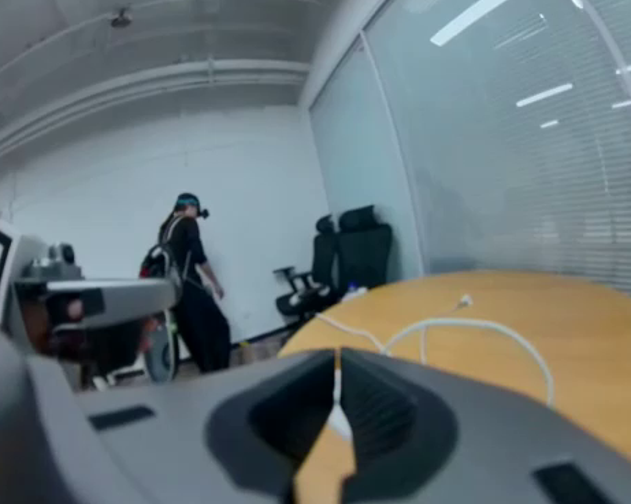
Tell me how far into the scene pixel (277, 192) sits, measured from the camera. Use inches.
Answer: That's 84 inches.
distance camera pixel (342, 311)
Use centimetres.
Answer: It's about 73 centimetres away.
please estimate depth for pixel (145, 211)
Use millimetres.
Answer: That's 1754 millimetres.
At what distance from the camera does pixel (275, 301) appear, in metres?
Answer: Somewhere near 1.99 metres.
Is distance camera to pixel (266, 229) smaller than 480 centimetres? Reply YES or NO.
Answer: YES.
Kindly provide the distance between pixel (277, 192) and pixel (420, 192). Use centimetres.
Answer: roughly 152 centimetres
